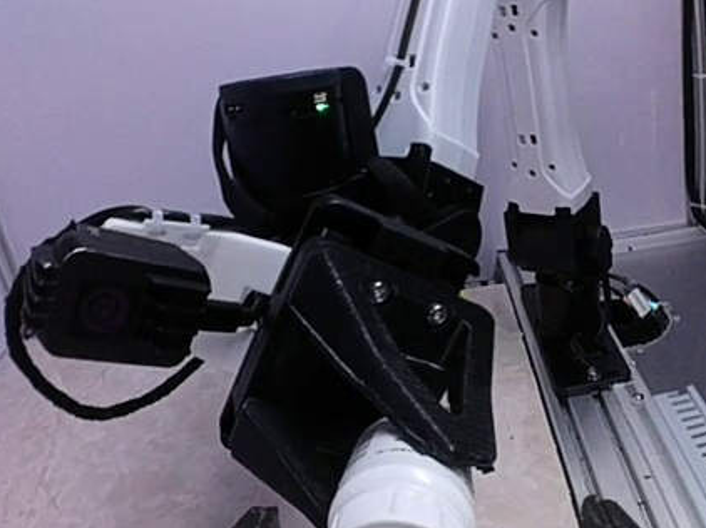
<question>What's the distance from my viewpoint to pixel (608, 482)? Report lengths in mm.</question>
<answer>377 mm</answer>
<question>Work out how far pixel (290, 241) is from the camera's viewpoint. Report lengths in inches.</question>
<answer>9.9 in</answer>
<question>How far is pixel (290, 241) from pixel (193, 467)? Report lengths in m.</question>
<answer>0.324 m</answer>
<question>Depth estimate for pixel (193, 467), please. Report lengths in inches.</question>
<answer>19.3 in</answer>
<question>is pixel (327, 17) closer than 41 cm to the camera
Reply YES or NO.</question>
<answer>NO</answer>
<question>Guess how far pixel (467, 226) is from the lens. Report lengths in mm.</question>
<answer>314 mm</answer>
